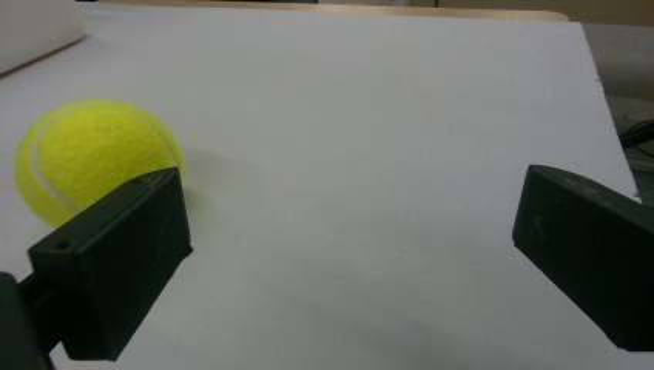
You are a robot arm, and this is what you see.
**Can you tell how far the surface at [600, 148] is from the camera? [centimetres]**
18.3 cm

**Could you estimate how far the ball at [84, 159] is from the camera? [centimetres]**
13.1 cm

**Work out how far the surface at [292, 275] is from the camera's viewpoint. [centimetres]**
14.6 cm

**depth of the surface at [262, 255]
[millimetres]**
155 mm

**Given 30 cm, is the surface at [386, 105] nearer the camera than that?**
yes

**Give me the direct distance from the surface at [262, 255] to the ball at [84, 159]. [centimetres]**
8.2 cm

